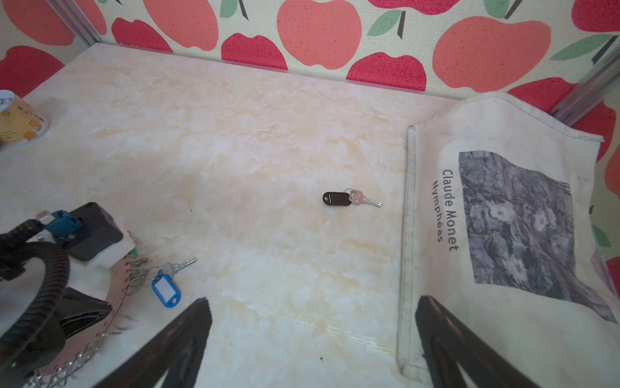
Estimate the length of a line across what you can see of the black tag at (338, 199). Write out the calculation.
Actual size: about 4.2 cm
Edges: (323, 199), (348, 199)
Apparent size = 348 - 323 = 25 px
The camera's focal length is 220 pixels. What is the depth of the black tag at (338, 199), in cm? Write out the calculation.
Distance = focal length * actual size / apparent size = 220 * 4.2 / 25 = 37.0 cm
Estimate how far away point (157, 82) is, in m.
0.514
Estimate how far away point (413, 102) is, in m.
0.462
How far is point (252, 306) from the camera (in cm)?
28.3
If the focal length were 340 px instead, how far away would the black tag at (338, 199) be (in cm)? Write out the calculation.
Distance = focal length * actual size / apparent size = 340 * 4.2 / 25 = 57.1 cm
